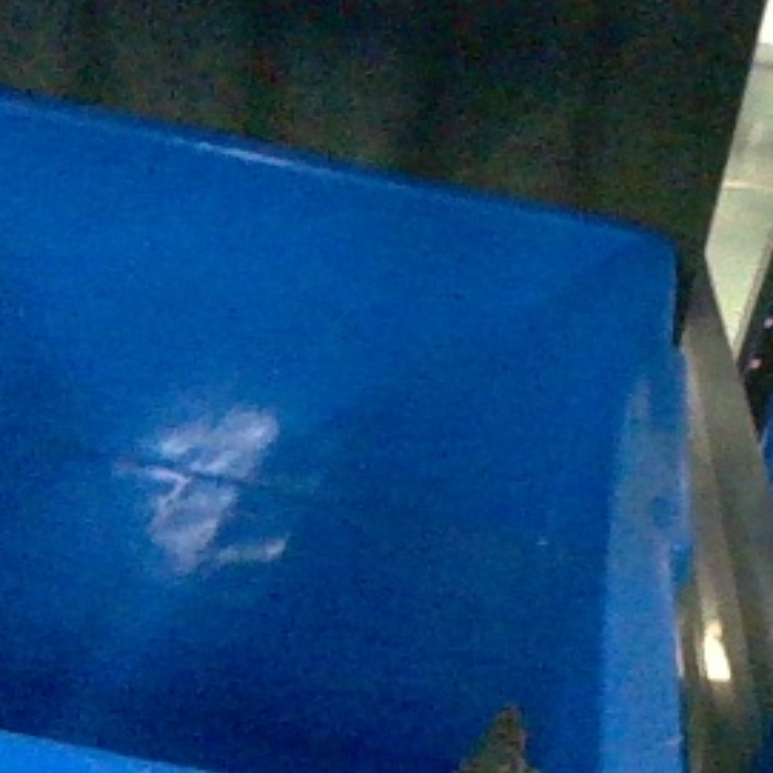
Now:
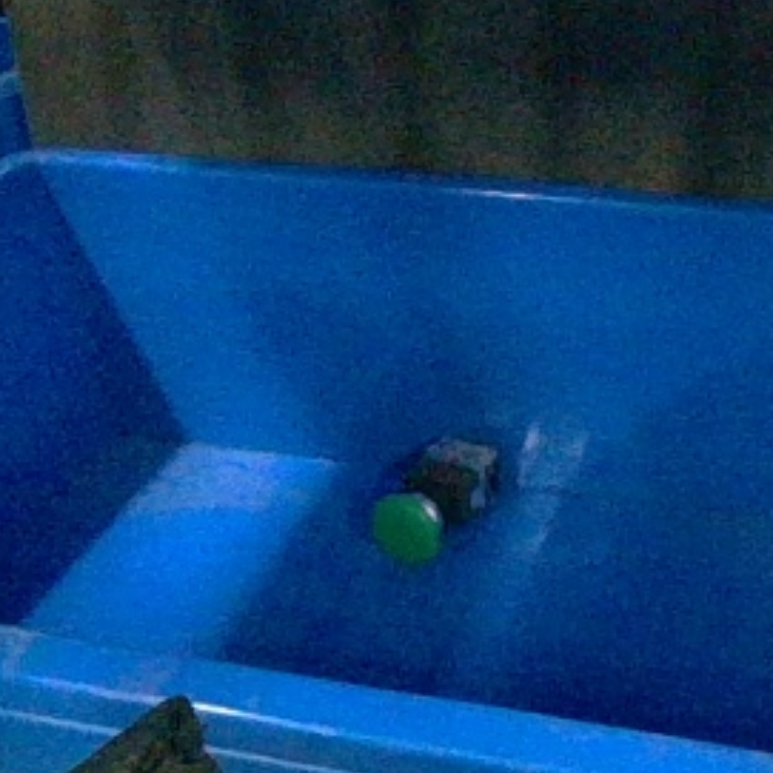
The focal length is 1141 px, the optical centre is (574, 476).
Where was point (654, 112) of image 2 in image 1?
[365, 76]
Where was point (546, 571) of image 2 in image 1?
[206, 570]
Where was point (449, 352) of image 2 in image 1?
[116, 314]
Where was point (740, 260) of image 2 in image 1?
[446, 249]
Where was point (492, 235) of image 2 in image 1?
[172, 187]
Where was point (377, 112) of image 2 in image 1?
[47, 29]
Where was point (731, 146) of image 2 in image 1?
[446, 125]
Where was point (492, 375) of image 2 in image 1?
[165, 345]
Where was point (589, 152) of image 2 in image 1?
[290, 110]
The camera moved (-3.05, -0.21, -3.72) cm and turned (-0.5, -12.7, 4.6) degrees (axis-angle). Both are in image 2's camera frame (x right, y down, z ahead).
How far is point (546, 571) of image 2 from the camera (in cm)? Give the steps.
Same point in image 1: (206, 570)
Lens distortion: small
Without the rotation = (206, 570) rotated by (0.5, 12.7, -4.6) degrees = (478, 574)
Parallax in x = 478 − 546 = -68 px
Pixels from centre = 478 − 574 = -96 px
Depth = (focal length × move right − pixels from centre × move ahead) / parallax = (1141 × (-3.05) − (-96) × (-3.72)) / (-68) = (-3480.05 − 357.12) / (-68) = -3837.17 / (-68) = 56.4 cm
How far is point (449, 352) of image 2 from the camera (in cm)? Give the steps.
Same point in image 1: (116, 314)
Lens distortion: small
Without the rotation = (116, 314) rotated by (0.5, 12.7, -4.6) degrees = (378, 339)
Parallax in x = 378 − 449 = -71 px
Pixels from centre = 378 − 574 = -196 px
Depth = (focal length × move right − pixels from centre × move ahead) / parallax = (1141 × (-3.05) − (-196) × (-3.72)) / (-71) = (-3480.05 − 729.12) / (-71) = -4209.17 / (-71) = 59.3 cm
